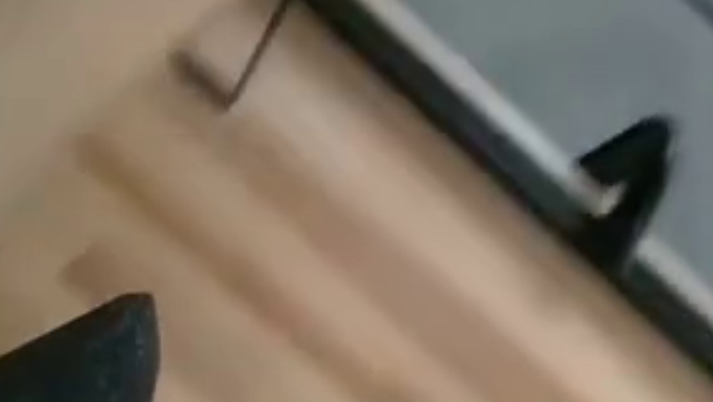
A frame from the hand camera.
How far off is point [503, 149] from whoever took this picture?
1) 17 inches 2) 57 inches 3) 31 inches
=> 1)
Estimate depth: point [448, 64].
1) 17 inches 2) 6 inches 3) 29 inches 4) 10 inches
=> 1)
Please identify which of point [86, 51] and point [197, 337] is nearest the camera.
1) point [86, 51] 2) point [197, 337]
=> 1)
What's the camera depth reading for point [222, 43]?
1) 25 inches 2) 10 inches 3) 16 inches 4) 41 inches
=> 3)
